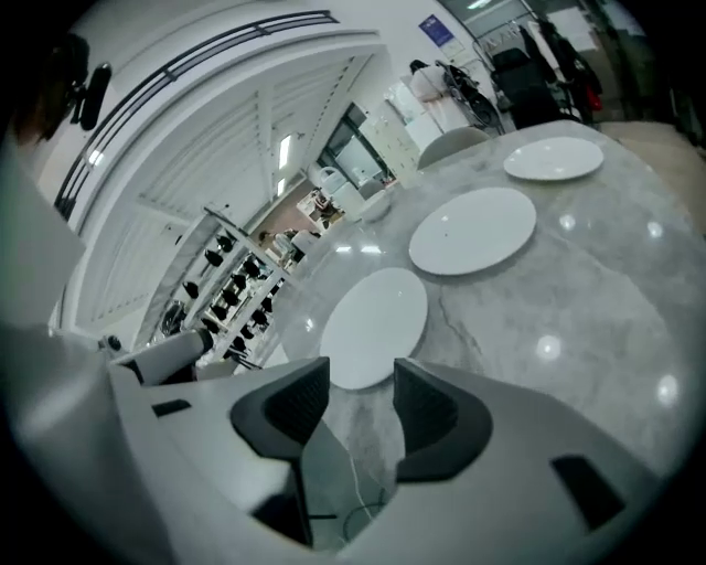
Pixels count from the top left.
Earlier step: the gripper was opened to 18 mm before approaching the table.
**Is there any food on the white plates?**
No, they're empty.

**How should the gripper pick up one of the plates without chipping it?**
Grip the rim gently and keep it level.

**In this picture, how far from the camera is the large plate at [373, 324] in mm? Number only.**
173

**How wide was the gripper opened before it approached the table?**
The gripper was opened to 18 mm.

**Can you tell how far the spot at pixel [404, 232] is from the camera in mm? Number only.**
283

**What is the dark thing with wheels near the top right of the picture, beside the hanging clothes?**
An office chair.

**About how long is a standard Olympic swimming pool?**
50 metres.

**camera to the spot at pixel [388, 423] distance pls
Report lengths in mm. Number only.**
99

